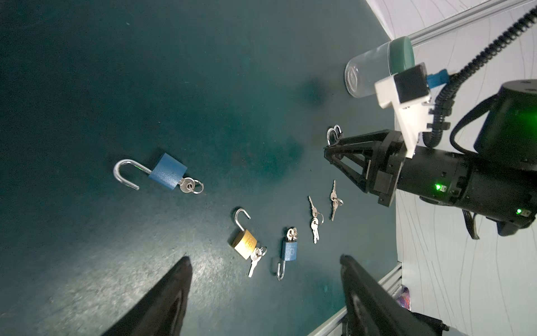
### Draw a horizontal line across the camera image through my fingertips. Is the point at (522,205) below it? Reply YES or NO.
NO

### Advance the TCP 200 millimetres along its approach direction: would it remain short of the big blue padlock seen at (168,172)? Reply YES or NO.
NO

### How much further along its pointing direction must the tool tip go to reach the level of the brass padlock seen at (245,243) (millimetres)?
99 millimetres

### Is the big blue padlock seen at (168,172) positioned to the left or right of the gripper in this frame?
Left

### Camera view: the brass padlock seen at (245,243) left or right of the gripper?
Left

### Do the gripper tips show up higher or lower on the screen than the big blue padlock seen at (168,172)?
Lower

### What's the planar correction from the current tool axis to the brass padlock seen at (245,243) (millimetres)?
22 millimetres to the left; 94 millimetres down

